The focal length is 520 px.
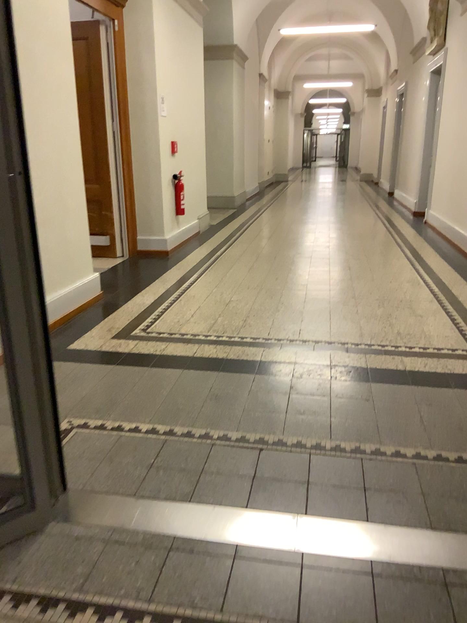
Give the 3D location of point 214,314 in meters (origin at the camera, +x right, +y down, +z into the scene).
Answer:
(-0.13, 0.07, 3.77)

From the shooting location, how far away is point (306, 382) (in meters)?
2.69

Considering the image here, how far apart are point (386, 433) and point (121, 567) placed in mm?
1223

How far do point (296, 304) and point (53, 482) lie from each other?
2.61 meters

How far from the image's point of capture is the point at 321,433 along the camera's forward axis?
220cm

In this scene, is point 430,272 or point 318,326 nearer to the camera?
point 318,326

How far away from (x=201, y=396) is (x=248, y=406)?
0.25 meters

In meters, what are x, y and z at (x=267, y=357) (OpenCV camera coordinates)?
(0.20, 0.31, 3.01)

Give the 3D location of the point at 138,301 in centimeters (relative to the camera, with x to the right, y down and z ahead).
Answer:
(-74, -2, 406)

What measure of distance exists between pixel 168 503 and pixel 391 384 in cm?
140

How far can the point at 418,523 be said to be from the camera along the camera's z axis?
66.1 inches

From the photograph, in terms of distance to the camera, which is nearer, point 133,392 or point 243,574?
point 243,574

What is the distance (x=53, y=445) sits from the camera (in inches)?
66.4

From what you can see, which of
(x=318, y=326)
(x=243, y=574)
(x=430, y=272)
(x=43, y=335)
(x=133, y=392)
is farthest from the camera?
(x=430, y=272)

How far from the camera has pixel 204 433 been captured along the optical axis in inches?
86.8

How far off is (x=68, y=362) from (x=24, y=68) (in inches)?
72.3

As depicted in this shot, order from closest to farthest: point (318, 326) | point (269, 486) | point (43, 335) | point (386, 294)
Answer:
1. point (43, 335)
2. point (269, 486)
3. point (318, 326)
4. point (386, 294)

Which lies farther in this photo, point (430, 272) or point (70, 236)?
point (430, 272)

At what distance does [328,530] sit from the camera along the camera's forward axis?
1.63 m

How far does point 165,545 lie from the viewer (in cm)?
158

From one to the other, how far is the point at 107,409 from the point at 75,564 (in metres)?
0.97

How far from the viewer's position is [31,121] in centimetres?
331

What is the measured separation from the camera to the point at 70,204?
369cm
